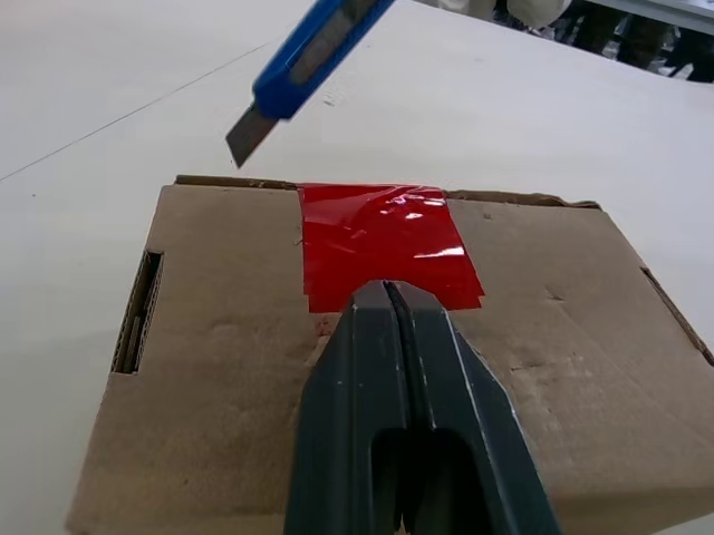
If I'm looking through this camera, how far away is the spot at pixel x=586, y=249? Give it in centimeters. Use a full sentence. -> Relative to the camera, the spot at pixel x=586, y=249 sits at a depth of 13.4 cm.
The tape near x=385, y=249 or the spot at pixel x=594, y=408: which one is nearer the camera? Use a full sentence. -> Measured from the camera, the closer of the tape near x=385, y=249 and the spot at pixel x=594, y=408 is the spot at pixel x=594, y=408.
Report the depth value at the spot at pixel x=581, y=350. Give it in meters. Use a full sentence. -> From the lens, the spot at pixel x=581, y=350 is about 0.106 m away.
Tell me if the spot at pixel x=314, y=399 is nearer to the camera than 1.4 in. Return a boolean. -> false
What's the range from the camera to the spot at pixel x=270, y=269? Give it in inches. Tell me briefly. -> The depth of the spot at pixel x=270, y=269 is 4.3 in.
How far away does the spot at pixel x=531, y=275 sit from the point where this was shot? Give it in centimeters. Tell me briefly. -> The spot at pixel x=531, y=275 sits 12.2 cm from the camera.
